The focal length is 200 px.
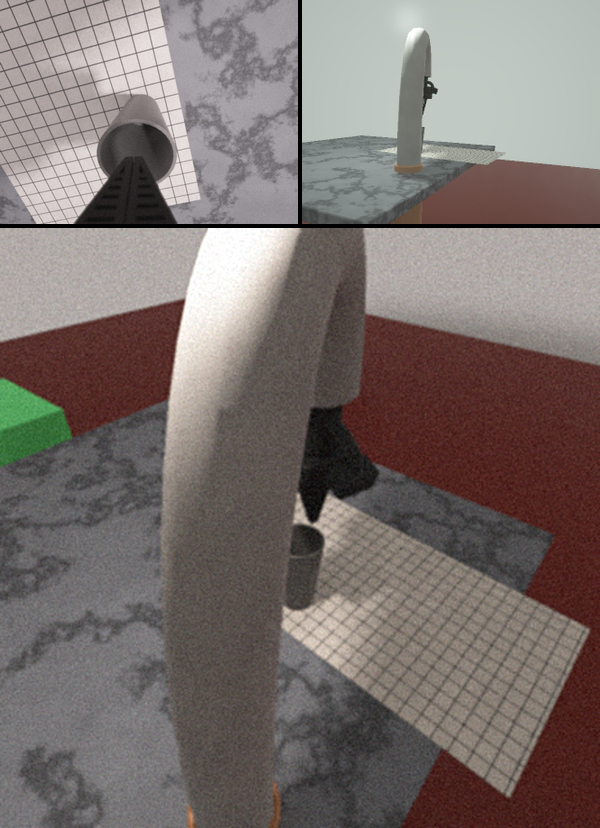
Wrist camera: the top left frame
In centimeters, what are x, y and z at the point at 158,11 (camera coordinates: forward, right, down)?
(23.3, 1.1, -11.9)

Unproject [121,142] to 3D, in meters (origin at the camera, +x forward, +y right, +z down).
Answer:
(0.224, -0.031, 0.035)

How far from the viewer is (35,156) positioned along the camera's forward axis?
0.992 ft

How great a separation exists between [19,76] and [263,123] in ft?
1.122

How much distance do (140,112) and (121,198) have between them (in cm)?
10.8

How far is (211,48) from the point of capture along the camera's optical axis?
24.7 centimetres

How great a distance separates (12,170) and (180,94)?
287mm

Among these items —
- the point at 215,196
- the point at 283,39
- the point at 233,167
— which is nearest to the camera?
the point at 283,39

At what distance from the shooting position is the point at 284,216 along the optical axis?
34.4 centimetres

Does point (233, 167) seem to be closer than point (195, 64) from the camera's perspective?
No

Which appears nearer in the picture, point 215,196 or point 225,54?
point 225,54

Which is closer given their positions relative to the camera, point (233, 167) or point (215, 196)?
point (233, 167)

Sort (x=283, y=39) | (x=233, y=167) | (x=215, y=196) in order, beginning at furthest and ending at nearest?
(x=215, y=196), (x=233, y=167), (x=283, y=39)

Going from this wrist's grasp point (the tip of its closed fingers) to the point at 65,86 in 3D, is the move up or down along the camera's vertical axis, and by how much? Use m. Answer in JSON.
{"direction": "up", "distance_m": 0.062}

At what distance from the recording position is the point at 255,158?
0.994ft

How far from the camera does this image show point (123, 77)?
260 mm

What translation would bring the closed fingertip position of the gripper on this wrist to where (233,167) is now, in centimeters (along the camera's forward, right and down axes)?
(20.2, 14.2, 6.0)

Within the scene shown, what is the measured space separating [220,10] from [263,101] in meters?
0.134

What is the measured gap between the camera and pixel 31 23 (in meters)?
0.238

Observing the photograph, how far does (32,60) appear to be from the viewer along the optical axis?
25.3 cm

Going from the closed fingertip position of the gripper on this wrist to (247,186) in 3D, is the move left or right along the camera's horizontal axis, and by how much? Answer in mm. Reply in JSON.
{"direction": "right", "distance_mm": 169}

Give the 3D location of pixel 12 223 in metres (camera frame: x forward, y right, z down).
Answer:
(0.350, -0.244, 0.198)

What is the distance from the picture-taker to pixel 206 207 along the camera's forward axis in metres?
0.337

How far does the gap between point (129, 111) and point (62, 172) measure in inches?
7.86

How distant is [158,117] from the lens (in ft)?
0.608

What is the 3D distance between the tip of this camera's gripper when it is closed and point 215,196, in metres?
0.277

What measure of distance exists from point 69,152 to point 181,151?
17.1 centimetres
